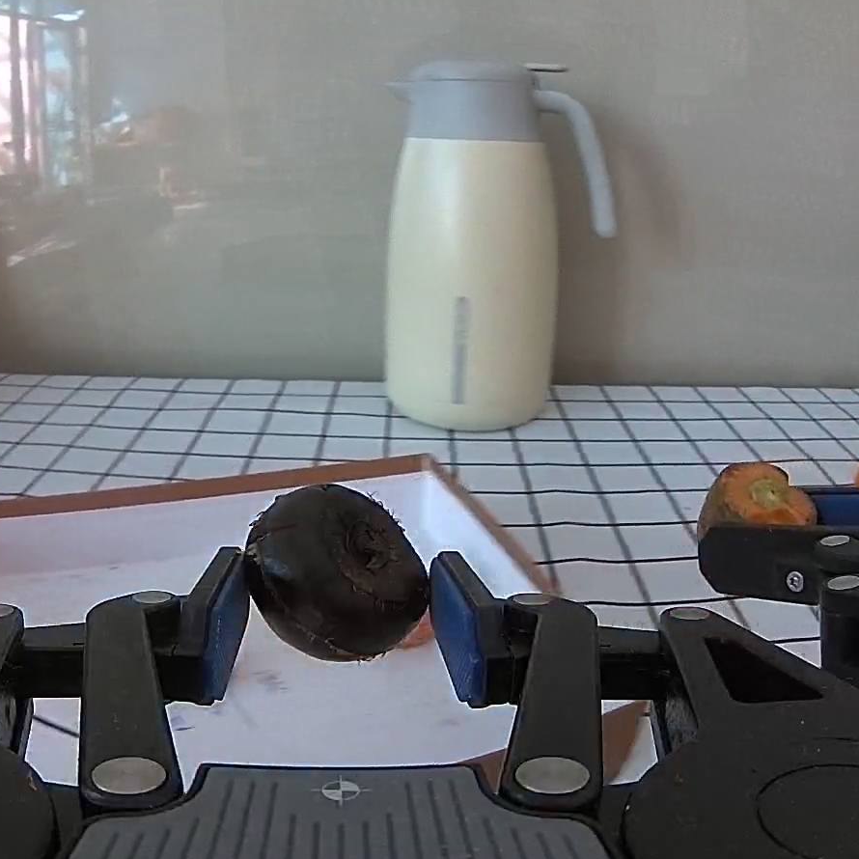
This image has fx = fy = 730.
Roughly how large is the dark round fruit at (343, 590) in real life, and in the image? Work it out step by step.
Physical span: about 4.0 cm
Edges: (281, 495), (383, 652)
Span in the image = sqrt((383 - 281)^2 + (652 - 495)^2) = 187 px
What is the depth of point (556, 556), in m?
0.385
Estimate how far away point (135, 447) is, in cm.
52.2
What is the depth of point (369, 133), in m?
0.610
